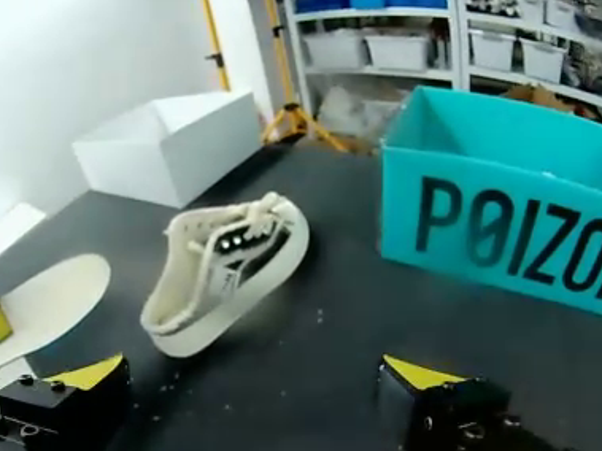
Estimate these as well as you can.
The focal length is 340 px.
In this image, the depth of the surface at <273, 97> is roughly 95.7 in.
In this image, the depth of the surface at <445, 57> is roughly 76.1 in.
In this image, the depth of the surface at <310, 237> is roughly 19.0 in.
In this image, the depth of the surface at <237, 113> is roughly 27.1 in.
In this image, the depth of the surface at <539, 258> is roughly 12.1 in.
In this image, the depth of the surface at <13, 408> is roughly 2.0 in.
